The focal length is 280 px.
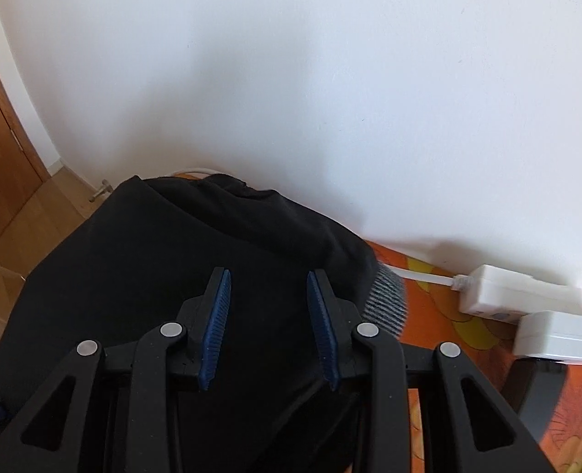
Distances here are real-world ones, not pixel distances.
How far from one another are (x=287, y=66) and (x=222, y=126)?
0.299 feet

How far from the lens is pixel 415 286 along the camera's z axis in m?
0.210

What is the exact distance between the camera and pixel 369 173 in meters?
0.176

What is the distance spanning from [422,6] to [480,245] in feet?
0.500

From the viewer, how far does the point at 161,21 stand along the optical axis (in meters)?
0.152

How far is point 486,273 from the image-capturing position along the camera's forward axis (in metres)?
0.162

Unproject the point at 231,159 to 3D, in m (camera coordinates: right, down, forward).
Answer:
(-0.054, -0.069, 0.244)

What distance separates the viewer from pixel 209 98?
198 mm

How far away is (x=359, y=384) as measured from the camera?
0.067 m

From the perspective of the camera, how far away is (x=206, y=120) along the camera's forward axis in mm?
220

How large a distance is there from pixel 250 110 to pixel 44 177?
1442 millimetres

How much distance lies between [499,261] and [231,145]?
23.4cm

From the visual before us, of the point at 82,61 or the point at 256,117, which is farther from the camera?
the point at 82,61

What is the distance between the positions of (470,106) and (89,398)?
0.177 meters

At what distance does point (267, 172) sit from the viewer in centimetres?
22.9

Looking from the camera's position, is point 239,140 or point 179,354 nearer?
point 179,354

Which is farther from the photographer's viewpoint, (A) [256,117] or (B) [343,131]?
(A) [256,117]

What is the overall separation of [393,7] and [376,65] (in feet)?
0.110

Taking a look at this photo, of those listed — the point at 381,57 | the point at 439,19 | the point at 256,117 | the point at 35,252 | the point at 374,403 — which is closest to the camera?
the point at 374,403

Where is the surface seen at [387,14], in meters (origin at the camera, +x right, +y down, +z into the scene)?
(0.048, -0.099, 0.094)

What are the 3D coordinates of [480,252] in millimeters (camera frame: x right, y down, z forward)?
(135, 15, 169)

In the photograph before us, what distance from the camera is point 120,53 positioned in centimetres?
19.8

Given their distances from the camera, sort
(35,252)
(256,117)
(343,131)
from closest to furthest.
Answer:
1. (343,131)
2. (256,117)
3. (35,252)
